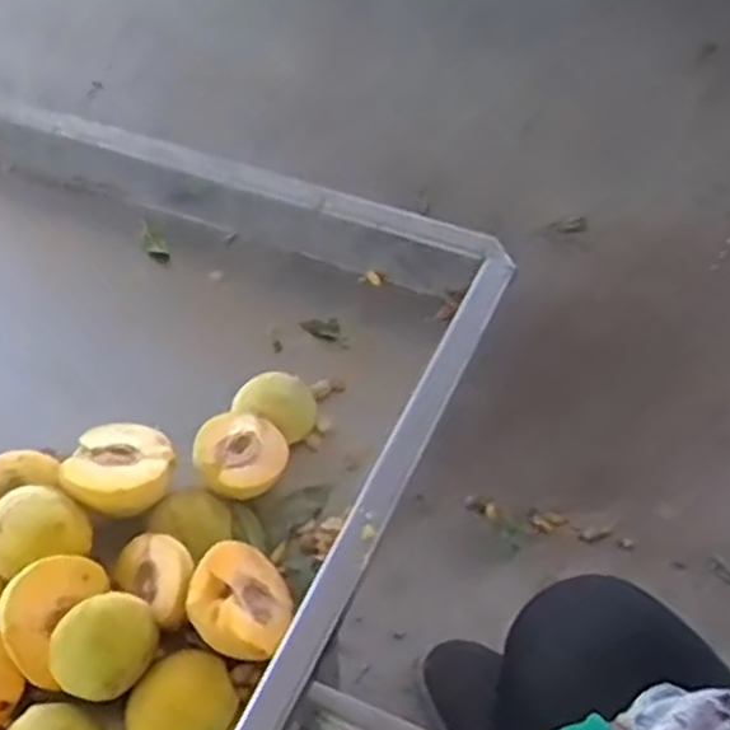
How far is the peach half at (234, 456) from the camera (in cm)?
63.2
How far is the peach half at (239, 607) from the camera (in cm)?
55.9
